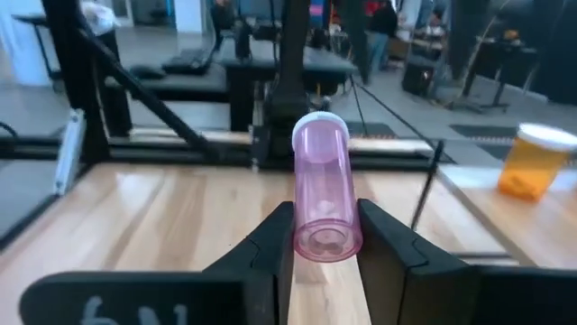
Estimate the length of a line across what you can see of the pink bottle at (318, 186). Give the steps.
Physical size ≈ 2.1 cm
Edges: (295, 187), (352, 186)
Apparent size = √((352 - 295)² + (187 - 186)²) = 57 px
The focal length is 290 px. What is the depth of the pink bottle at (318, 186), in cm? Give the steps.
Distance from the camera = focal length × physical size / apparent size = 290 × 2.1 / 57 = 10.7 cm
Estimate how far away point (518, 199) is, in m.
0.29
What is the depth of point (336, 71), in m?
0.98
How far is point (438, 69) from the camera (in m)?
4.35
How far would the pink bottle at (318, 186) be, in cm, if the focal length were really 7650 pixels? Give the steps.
Distance from the camera = focal length × physical size / apparent size = 7650 × 2.1 / 57 = 281.8 cm
